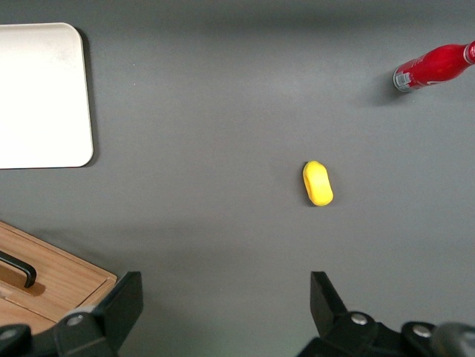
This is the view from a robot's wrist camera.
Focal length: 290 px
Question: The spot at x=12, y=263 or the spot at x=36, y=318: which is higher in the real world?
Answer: It's the spot at x=36, y=318.

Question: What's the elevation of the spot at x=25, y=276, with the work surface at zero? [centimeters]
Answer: It's 11.2 cm up.

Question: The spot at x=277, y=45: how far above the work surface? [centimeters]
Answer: It's 0.0 cm up.

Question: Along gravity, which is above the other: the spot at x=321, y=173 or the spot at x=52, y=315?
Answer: The spot at x=52, y=315 is higher.

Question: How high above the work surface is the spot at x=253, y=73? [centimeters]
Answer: Its height is 0.0 cm.

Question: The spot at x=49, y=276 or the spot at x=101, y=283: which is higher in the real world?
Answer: The spot at x=49, y=276 is higher.

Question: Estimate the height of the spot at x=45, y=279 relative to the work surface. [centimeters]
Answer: It's 9.9 cm up.

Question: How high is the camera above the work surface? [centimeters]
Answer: It's 55.3 cm up.

